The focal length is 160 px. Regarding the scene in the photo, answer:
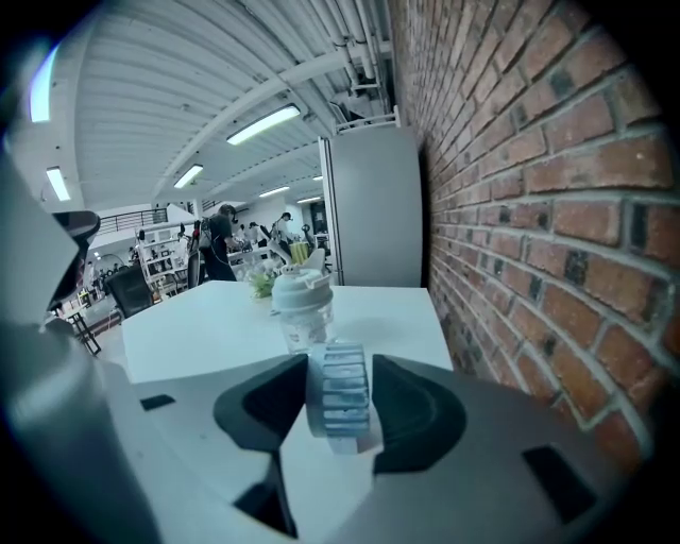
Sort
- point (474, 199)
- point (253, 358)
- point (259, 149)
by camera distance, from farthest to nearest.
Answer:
point (259, 149) > point (474, 199) > point (253, 358)

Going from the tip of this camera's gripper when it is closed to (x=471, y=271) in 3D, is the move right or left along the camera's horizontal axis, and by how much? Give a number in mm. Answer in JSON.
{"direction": "right", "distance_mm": 405}

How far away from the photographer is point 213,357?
0.866 feet

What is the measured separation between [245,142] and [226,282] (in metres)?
3.237

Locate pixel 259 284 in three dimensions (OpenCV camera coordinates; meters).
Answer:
(-0.268, 0.033, 0.487)

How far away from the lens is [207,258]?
1375mm

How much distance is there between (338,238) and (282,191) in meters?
4.546

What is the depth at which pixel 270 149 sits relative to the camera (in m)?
2.837

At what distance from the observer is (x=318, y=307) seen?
0.218 m

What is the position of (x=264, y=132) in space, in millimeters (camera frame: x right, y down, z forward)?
(-1417, -2567, 2175)

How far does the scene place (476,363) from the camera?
337 millimetres

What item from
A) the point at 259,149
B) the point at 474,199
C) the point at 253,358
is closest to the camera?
the point at 253,358

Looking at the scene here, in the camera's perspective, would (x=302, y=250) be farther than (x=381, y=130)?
Yes

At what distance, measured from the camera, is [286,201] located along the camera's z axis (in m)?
4.685

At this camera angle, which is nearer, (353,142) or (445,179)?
(445,179)

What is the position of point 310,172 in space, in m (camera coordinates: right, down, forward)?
(-0.924, -2.961, 4.191)

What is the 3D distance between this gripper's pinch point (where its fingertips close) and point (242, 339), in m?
0.334

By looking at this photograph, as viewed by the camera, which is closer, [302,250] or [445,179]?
[445,179]

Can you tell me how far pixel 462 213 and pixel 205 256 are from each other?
2030 millimetres

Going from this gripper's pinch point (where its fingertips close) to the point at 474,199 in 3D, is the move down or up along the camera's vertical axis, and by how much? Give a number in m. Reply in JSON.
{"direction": "up", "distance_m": 0.269}

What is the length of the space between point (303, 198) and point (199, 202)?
10.653 feet

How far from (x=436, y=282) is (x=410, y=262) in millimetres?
182

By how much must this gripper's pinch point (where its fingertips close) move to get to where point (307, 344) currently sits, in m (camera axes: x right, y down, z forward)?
(-0.046, 0.054, 0.123)

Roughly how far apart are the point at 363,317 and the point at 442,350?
191 millimetres

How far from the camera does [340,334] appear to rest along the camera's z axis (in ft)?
1.090

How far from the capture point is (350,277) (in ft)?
3.385

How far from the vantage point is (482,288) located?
0.352 metres
